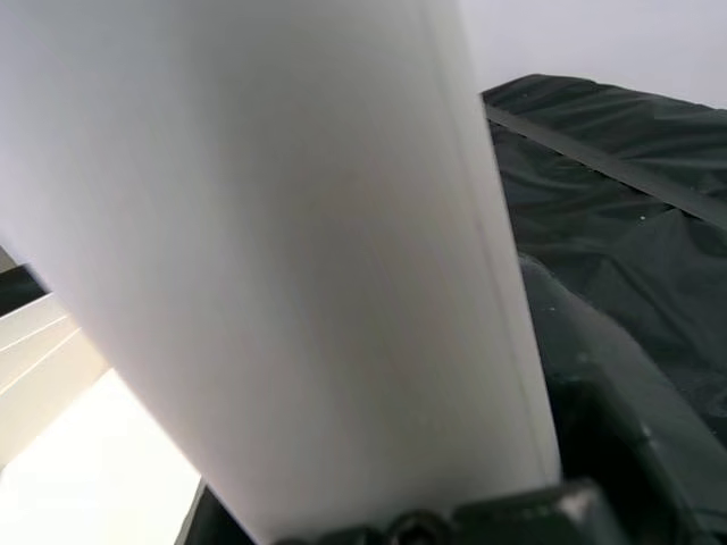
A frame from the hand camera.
[request] how far between point (375, 268) and the point at (285, 251)
In cm, please. Roughly is fine.
[reply] Around 1 cm, point to point.
[request] So how far away from us is point (375, 410) in this picture? In cm, please. Roughly is fine.
[reply] 6 cm.
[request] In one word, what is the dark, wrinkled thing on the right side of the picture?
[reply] Sheet
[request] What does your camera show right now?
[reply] A large, blurry, pale grey panel-like object fills the middle of the view close to the camera, with wrinkled black sheeting on the right, a bright white area at the lower left and dark hardware along the bottom.
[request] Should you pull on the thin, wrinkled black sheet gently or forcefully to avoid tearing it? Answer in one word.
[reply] Gently
